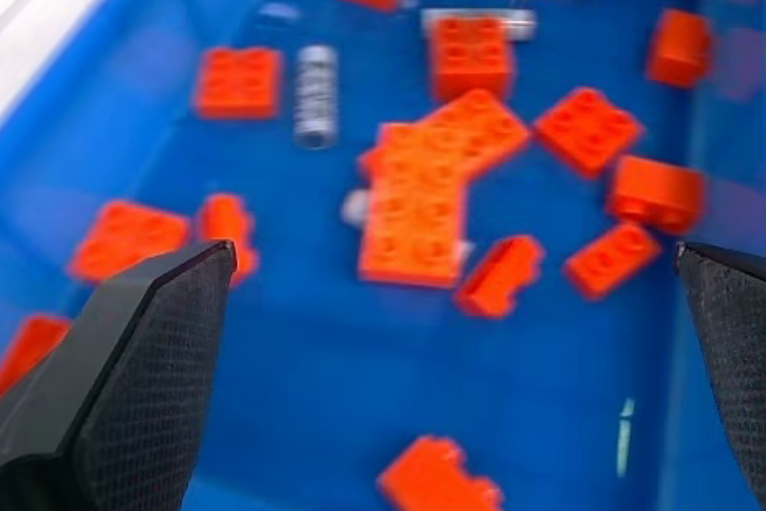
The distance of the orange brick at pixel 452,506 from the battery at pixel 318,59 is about 17.6 centimetres.
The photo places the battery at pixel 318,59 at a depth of 26.6 centimetres.
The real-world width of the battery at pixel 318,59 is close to 1.6 centimetres.
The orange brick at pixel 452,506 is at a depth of 17.8 centimetres.
